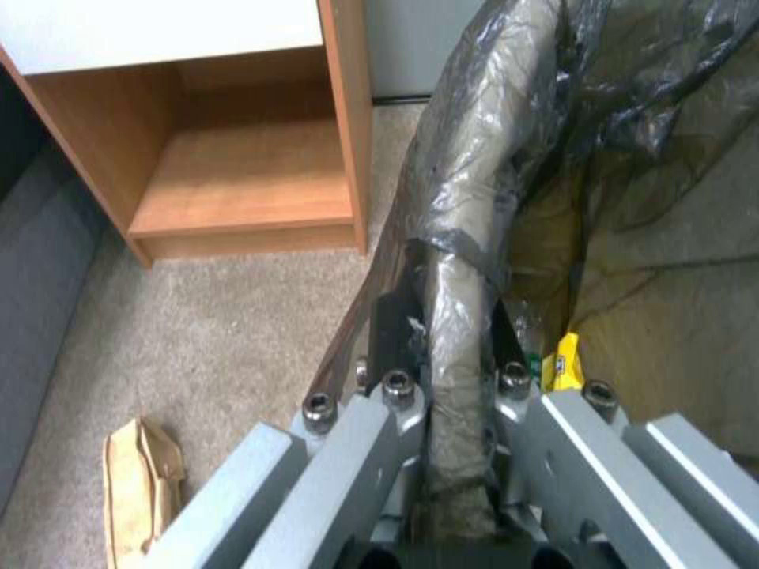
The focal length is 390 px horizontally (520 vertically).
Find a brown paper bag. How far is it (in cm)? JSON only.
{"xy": [141, 483], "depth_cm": 45.6}
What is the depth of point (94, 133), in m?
0.555
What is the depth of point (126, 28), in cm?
41.6
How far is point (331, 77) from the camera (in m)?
0.460
